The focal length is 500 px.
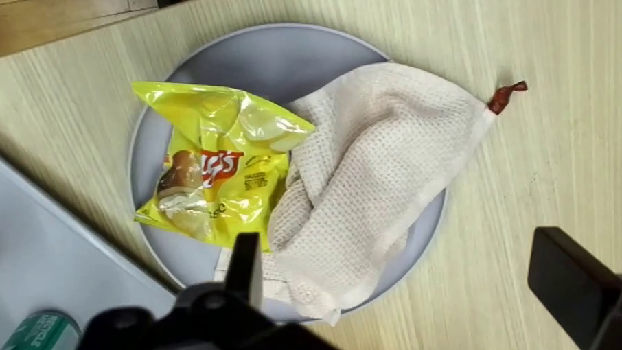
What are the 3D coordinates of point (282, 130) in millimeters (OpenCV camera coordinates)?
(-20, -31, 350)

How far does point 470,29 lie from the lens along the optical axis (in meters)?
0.395

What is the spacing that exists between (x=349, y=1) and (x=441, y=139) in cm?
12.5

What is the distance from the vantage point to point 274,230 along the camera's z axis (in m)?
0.381

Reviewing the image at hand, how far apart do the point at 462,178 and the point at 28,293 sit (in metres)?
0.403

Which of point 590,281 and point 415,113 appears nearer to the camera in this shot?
point 590,281

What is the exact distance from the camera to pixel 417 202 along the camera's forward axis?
408mm

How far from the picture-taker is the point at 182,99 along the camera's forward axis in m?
0.334

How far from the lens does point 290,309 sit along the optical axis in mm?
464

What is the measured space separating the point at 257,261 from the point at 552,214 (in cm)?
38.1

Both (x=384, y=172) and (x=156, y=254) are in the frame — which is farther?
(x=156, y=254)

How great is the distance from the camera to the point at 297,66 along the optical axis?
1.297 feet

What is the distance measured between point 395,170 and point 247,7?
0.166m

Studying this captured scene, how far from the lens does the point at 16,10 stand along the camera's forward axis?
1065 mm

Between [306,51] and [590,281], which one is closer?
[590,281]

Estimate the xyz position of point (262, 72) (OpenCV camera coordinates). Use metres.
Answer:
(-0.038, -0.080, 0.396)

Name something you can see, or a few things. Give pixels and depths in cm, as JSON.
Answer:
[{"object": "yellow snack bag", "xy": [229, 178], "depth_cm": 37.5}, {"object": "beige cloth", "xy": [379, 158], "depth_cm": 38.2}, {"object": "grey plate", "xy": [284, 41], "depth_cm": 38.8}]

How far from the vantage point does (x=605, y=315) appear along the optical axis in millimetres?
124
